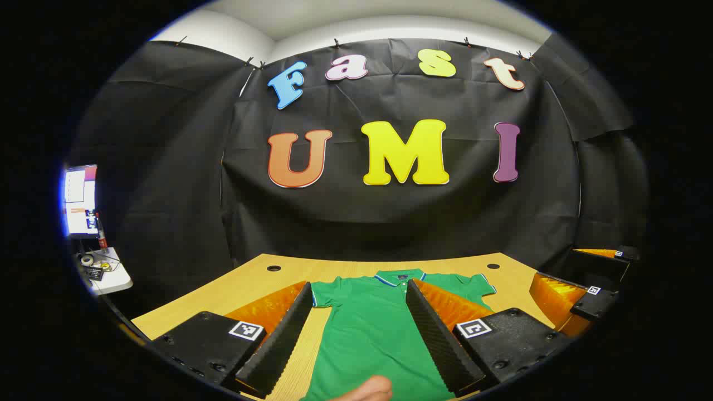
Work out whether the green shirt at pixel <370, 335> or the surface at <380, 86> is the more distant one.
The surface at <380, 86>.
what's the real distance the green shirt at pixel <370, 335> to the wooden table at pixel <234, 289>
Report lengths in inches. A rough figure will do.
16 in.
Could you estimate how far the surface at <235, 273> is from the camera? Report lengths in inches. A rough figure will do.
19 in.
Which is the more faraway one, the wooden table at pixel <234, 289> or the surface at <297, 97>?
The surface at <297, 97>.
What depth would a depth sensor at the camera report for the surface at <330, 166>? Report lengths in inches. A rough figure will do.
27 in.
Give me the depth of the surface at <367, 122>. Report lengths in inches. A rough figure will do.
26 in.
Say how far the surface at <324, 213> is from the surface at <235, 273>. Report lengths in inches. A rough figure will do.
17 in.
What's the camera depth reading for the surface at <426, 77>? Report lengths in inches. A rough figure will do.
23 in.
